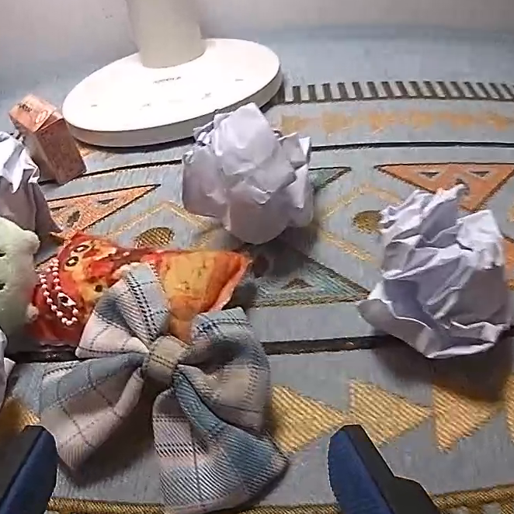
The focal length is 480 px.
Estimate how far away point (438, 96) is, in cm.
25.7
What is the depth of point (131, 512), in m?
0.13
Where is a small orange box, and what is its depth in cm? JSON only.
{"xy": [48, 138], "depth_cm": 24.4}
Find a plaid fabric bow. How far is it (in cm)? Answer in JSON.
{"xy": [216, 461], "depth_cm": 13.0}
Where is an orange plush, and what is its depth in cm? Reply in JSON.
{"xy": [199, 279], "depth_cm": 16.2}
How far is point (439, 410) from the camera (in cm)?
13.3
